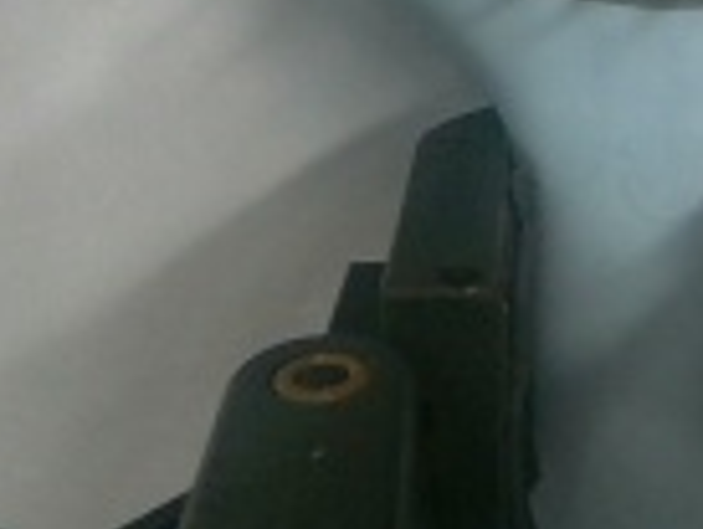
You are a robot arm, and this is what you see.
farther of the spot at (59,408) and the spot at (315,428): the spot at (59,408)
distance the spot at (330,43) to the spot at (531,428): 47 millimeters
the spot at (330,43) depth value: 114 millimeters
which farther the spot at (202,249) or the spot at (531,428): the spot at (202,249)
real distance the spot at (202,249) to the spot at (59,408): 22 millimeters
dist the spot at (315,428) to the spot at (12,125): 67 millimeters
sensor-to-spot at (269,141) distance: 116 millimeters
